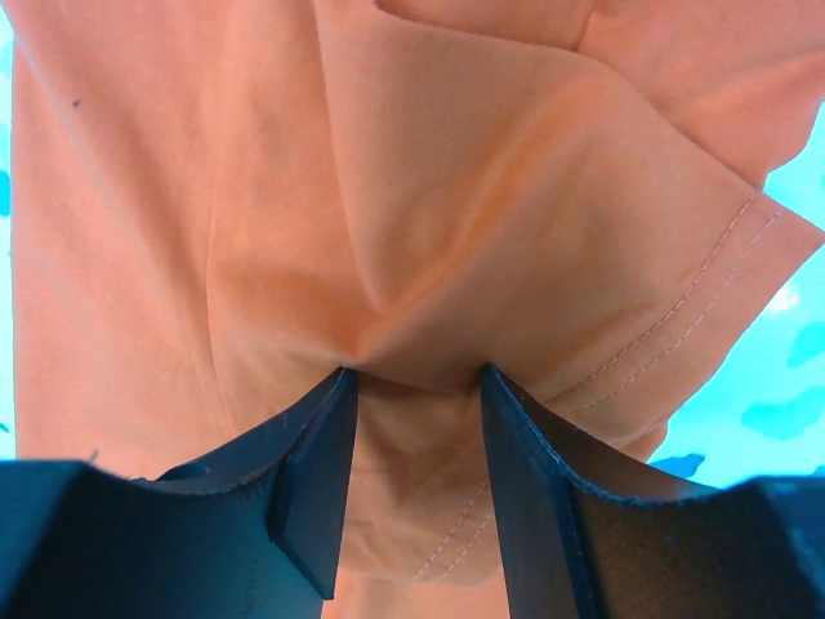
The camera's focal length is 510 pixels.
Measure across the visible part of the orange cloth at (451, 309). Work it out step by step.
Physical span: about 23.5 cm
Edges: (14, 309), (759, 309)
Apparent span = 759 - 14 = 745 px
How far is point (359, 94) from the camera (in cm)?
12.2
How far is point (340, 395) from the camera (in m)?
0.121
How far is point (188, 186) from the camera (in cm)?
14.7
